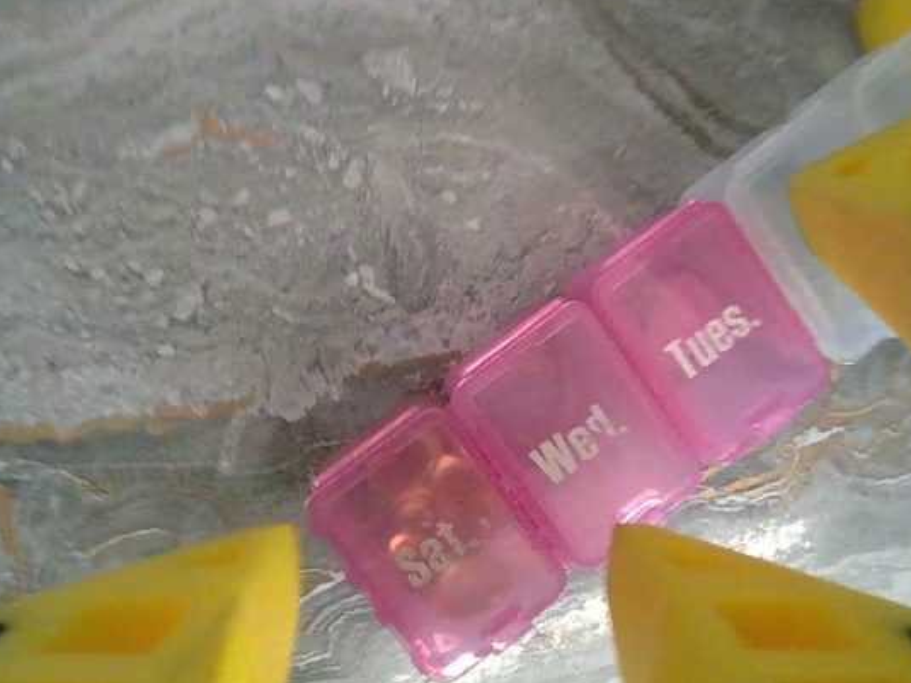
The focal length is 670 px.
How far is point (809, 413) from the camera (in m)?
0.14
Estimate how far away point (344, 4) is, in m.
0.12
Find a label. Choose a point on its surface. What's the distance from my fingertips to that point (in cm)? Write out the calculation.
Where the fingertips would meet: at (453, 562), depth: about 9.3 cm
Label: at (699, 351), depth: about 10.9 cm
Forward = object depth - fingertip depth = 10.9 - 9.3 = 1.6 cm
Right of the fingertips: about 4.1 cm
Down from the fingertips: about -2.8 cm
Straight-line distance = sqrt(forward^2 + right^2 + down^2) = sqrt(1.6^2 + 4.1^2 + (-2.8)^2) = 5.2 cm
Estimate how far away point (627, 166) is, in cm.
13.1
